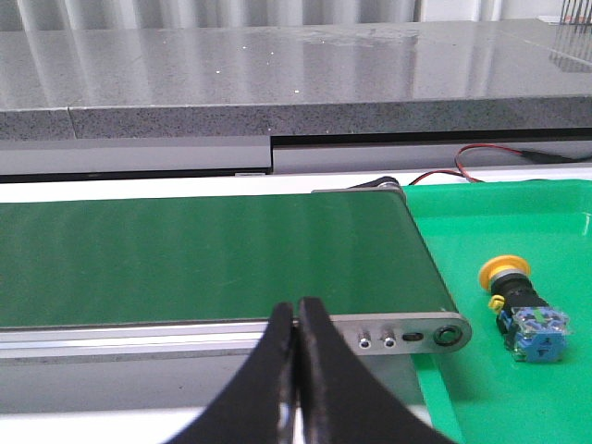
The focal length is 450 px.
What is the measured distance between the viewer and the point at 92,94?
55.3 centimetres

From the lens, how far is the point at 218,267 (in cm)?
29.6

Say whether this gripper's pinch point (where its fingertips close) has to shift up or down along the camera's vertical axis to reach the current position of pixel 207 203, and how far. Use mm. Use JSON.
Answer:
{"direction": "up", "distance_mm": 38}

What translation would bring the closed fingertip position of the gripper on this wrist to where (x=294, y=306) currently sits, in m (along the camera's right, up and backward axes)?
(-0.002, -0.023, -0.145)

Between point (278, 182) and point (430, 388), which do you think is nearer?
point (430, 388)

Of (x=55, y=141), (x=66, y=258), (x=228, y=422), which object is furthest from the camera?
(x=55, y=141)

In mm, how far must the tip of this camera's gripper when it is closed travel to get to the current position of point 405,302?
158

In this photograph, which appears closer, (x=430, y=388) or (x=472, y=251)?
(x=430, y=388)

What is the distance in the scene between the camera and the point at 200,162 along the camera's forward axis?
568 mm

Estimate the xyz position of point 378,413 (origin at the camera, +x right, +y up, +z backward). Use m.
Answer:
(0.012, -0.029, -0.067)

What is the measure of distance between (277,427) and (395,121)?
0.491 meters

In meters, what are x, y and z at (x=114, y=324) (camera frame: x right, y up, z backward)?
(-0.099, -0.063, -0.255)

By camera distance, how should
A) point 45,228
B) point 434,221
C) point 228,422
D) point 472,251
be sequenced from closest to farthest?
point 228,422 → point 45,228 → point 472,251 → point 434,221

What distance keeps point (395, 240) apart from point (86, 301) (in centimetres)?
20.1

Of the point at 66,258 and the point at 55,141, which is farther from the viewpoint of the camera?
the point at 55,141

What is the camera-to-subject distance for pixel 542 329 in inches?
11.44

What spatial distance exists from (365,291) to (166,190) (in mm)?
339

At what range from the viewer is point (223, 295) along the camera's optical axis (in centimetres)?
27.2

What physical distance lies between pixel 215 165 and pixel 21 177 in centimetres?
24.1

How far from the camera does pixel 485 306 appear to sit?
1.158 feet

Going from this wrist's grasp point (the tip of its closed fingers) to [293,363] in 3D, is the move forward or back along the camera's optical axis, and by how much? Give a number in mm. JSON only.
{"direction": "back", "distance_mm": 30}

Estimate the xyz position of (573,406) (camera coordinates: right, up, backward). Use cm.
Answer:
(16.9, -11.8, -27.6)

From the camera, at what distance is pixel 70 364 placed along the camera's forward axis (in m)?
0.265

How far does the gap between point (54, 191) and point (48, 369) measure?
33.0 centimetres

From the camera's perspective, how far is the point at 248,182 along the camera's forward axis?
1.815ft

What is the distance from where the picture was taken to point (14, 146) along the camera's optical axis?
0.548 metres
